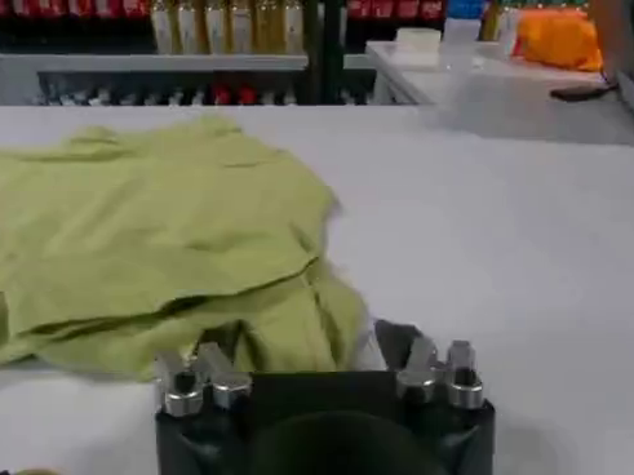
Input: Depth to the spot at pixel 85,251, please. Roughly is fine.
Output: I'd say 28 centimeters.
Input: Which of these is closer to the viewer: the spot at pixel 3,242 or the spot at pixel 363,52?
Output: That's the spot at pixel 3,242.
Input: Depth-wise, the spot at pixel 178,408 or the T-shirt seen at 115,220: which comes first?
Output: That's the spot at pixel 178,408.
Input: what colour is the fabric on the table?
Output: yellowish green
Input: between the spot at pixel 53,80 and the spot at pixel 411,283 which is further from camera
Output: It's the spot at pixel 53,80.
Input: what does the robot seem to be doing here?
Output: it seems to be handling or folding a piece of cloth on a table.
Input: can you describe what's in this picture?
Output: a dark gripper is over a white tabletop with a crumpled green cloth on it, and there are shelves of bottles in the background.
